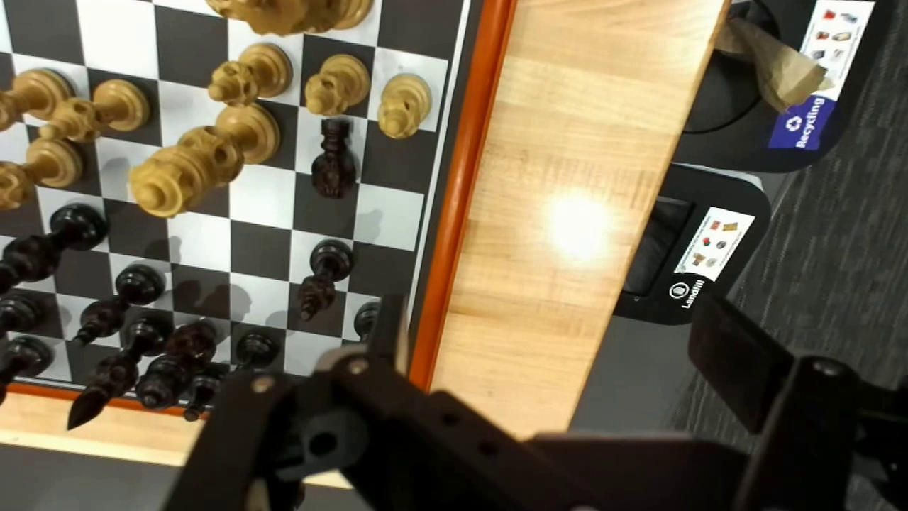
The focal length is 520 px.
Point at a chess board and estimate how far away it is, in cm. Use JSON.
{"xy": [228, 250], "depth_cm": 34.0}
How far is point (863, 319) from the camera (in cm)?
158.5
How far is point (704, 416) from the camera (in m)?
1.745
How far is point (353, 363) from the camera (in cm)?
11.3
